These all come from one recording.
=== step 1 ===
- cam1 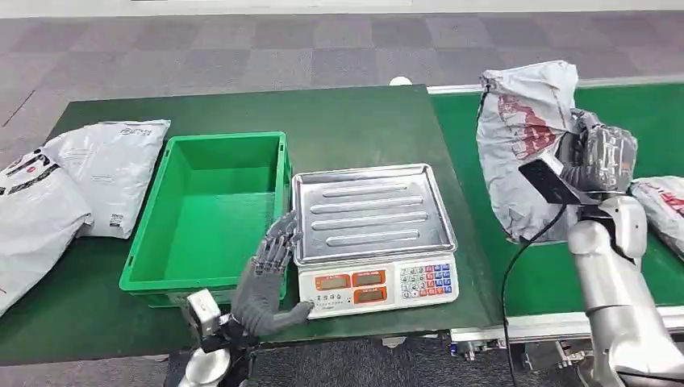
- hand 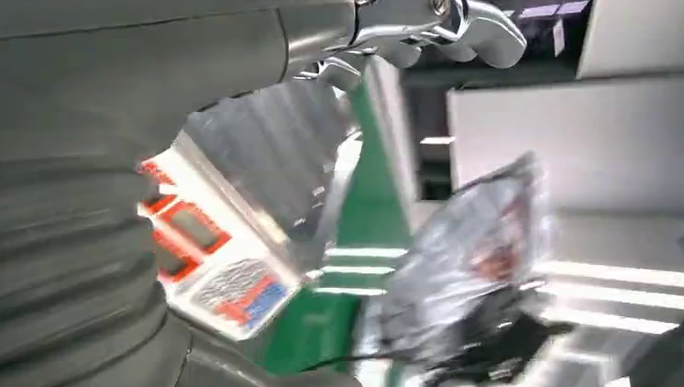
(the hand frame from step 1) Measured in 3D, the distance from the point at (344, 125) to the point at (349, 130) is 0.6 inches.
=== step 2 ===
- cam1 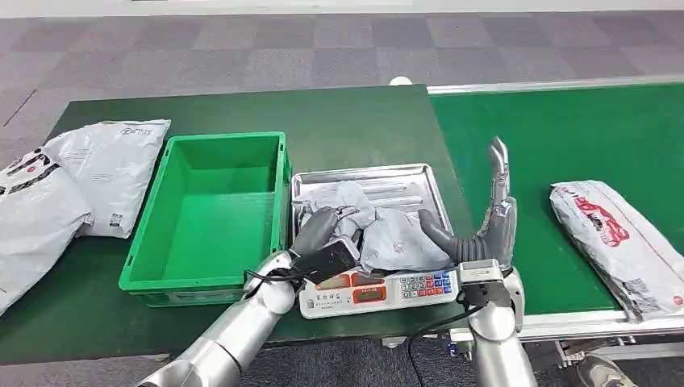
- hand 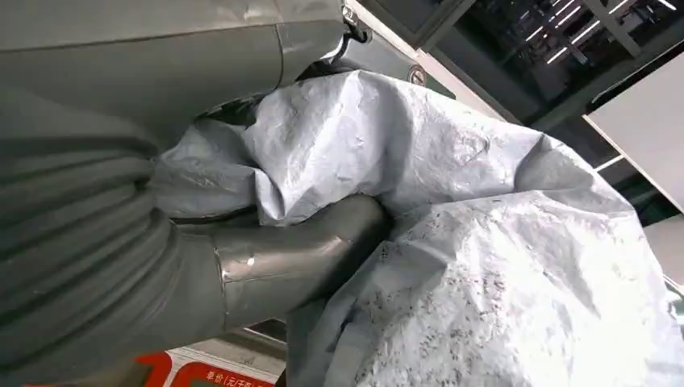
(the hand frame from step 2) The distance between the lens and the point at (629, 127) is 82.0 inches.
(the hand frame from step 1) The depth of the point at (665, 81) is 84.7 inches.
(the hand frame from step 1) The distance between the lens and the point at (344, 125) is 20.5 inches.
